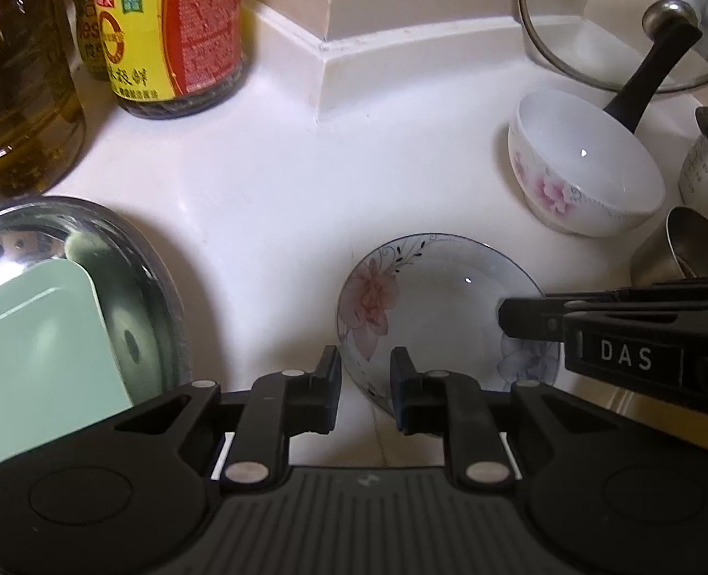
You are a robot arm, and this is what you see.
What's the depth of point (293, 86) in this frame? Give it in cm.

28.2 centimeters

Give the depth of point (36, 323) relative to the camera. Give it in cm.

17.5 centimeters

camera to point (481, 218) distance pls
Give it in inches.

10.2 inches

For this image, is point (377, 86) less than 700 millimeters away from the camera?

Yes

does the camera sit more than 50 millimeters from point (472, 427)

Yes

